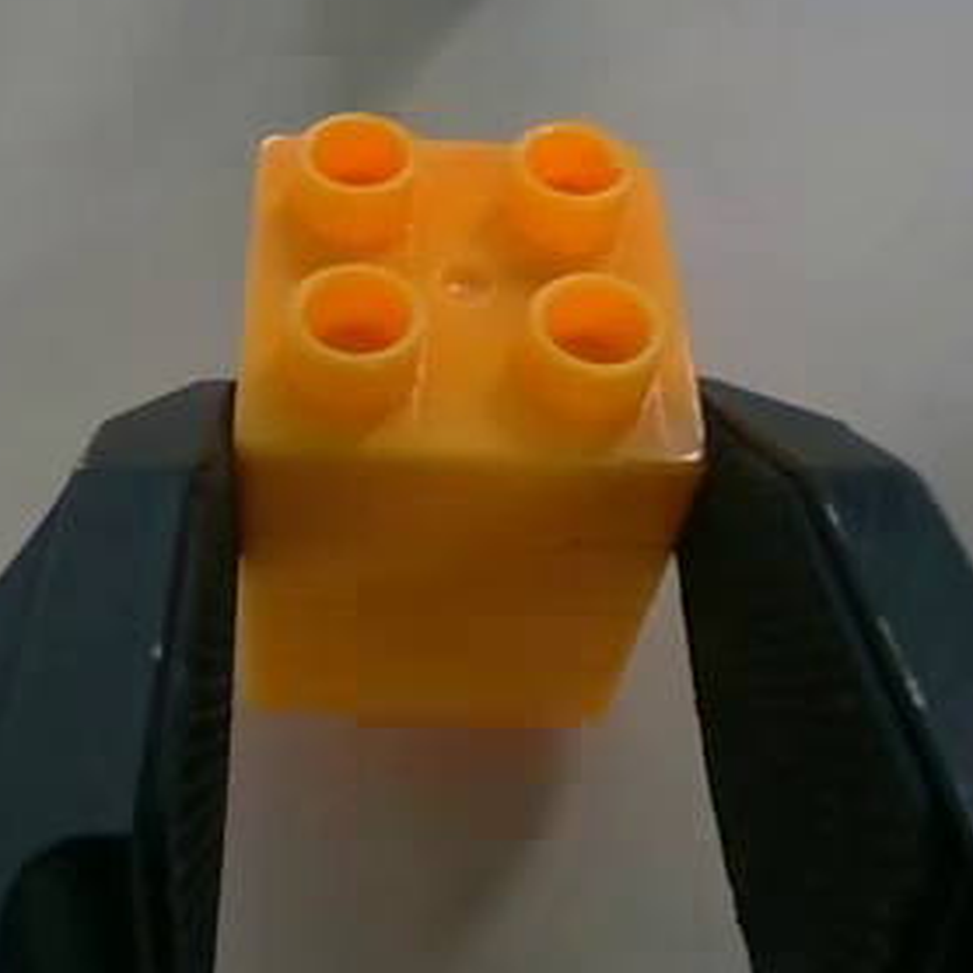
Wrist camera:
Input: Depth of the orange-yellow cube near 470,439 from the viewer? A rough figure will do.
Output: Around 9 centimeters
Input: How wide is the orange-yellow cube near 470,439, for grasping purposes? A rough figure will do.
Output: Around 3 centimeters
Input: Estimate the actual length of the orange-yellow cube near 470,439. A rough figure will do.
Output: Around 4 centimeters
